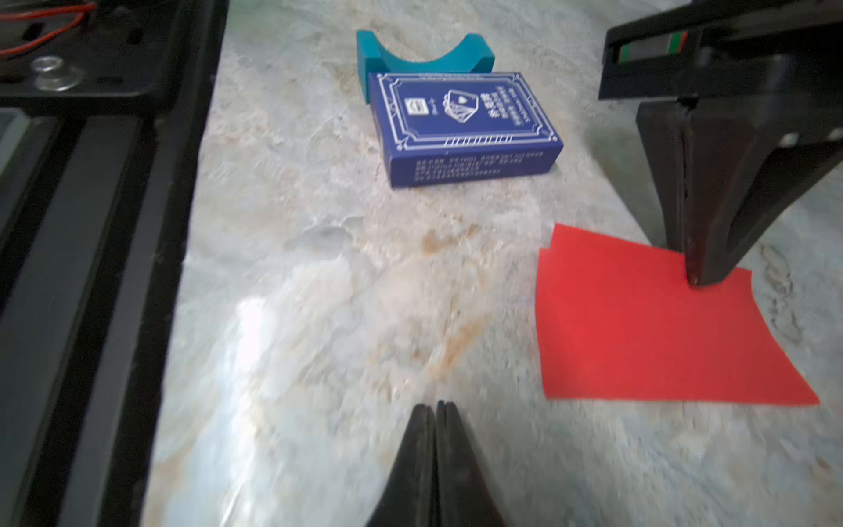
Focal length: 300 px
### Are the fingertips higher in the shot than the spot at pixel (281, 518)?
Yes.

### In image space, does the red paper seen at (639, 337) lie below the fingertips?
No.

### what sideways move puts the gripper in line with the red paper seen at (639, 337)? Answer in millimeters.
89 mm to the right, roughly.

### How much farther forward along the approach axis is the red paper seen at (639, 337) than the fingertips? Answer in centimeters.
4 cm ahead.

